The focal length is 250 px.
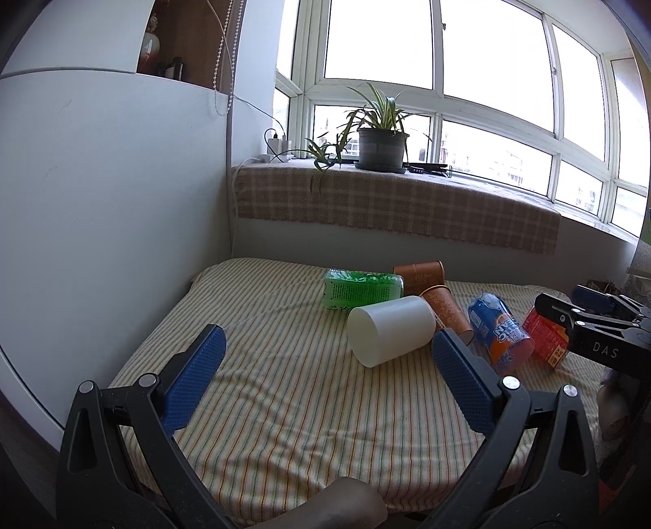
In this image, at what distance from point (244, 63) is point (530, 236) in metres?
0.906

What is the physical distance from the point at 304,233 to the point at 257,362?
387mm

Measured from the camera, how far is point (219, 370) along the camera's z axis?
0.830 ft

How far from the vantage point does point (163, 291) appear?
39.5 cm

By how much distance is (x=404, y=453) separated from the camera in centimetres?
17.1

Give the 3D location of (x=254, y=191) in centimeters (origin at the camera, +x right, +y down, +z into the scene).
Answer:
(-17.8, -16.2, 58.9)

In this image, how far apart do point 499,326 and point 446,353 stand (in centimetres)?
26.1

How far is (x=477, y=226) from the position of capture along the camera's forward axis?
0.538 meters

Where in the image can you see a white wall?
(102, 224)

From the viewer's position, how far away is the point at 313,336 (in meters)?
0.327

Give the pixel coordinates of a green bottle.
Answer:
[362, 287]

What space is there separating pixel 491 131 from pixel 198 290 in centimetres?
151.9

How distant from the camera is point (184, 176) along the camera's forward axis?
0.420 metres

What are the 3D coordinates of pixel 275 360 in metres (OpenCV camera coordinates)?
(-0.062, 0.124, 0.278)

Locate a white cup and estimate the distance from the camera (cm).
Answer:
(391, 330), 25.6 cm

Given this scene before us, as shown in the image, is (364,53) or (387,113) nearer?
(387,113)

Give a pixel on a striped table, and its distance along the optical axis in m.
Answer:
[285,399], 0.231 m

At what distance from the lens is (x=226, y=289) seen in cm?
41.4

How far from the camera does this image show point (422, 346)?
312 millimetres

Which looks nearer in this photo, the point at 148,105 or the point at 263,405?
the point at 263,405

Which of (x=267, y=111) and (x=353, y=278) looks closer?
(x=353, y=278)
